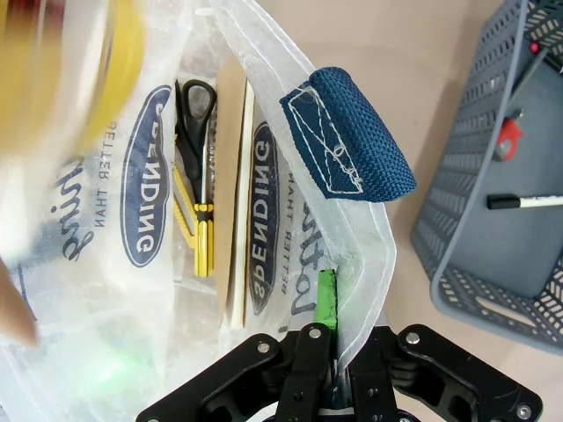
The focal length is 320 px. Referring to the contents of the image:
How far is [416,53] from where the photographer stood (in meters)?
0.284

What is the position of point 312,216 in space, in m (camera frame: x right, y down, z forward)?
(0.015, -0.002, 0.137)

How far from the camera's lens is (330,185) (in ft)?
0.377

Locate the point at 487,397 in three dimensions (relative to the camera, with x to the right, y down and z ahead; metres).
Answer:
(0.058, 0.048, 0.064)

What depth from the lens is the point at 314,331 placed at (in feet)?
0.347

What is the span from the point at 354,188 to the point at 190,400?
0.276 feet

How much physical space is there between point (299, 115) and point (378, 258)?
61mm

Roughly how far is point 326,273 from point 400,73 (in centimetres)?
25.8

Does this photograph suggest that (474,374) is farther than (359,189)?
No

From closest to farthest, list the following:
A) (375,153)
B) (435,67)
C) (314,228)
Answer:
(375,153)
(314,228)
(435,67)

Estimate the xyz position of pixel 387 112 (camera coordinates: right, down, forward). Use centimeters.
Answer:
(11.2, -11.0, 29.9)

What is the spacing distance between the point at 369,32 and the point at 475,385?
33.2 cm

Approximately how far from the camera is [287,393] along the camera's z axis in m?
0.079

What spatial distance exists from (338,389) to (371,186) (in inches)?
2.63

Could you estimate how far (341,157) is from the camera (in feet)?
0.347

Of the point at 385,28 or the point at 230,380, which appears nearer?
the point at 230,380

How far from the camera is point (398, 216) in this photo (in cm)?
31.0

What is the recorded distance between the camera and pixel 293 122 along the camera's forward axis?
118 mm

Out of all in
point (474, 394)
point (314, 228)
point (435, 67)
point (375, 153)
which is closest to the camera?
point (474, 394)

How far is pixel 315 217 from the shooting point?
5.25 inches

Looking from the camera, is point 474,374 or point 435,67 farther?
point 435,67

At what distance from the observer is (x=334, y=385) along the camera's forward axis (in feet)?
0.310

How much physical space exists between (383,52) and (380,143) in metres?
0.258
